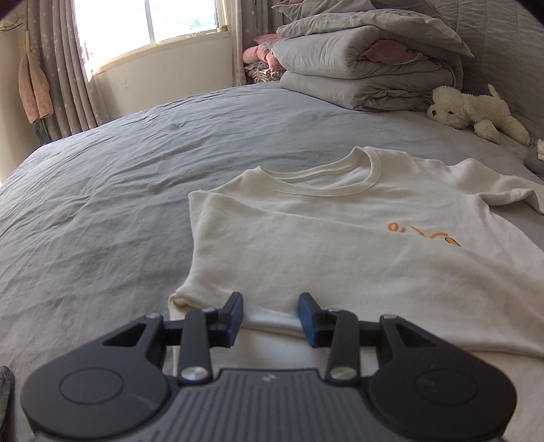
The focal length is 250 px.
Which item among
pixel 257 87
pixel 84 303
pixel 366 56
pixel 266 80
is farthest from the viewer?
pixel 266 80

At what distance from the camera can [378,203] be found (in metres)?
0.245

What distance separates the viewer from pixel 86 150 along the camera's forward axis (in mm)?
664

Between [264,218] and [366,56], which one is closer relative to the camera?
[264,218]

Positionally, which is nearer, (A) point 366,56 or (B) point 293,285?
(B) point 293,285

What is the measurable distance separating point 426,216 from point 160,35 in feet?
8.631

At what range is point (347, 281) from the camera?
0.173 meters

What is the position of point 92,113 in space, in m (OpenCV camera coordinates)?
(-1.594, -1.138, 1.683)

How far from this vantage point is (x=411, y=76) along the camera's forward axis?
53.7 centimetres

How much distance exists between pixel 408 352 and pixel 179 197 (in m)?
0.294

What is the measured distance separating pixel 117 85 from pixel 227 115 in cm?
197.5

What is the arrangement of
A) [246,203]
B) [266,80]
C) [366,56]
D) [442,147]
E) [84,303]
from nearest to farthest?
[84,303], [246,203], [442,147], [366,56], [266,80]

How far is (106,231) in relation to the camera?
0.851ft

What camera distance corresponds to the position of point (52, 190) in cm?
42.7

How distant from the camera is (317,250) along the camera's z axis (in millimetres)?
199

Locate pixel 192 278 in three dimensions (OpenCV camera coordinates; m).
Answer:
(-0.053, 0.028, 0.172)

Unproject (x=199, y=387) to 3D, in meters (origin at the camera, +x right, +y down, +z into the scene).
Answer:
(-0.018, 0.039, 0.057)

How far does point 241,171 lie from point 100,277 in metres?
0.225

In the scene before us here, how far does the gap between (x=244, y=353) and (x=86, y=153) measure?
82.4 centimetres

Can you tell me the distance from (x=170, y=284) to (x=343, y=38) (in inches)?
28.77

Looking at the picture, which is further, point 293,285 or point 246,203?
point 246,203

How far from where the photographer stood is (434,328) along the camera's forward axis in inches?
5.09

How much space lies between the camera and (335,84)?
2.016 ft
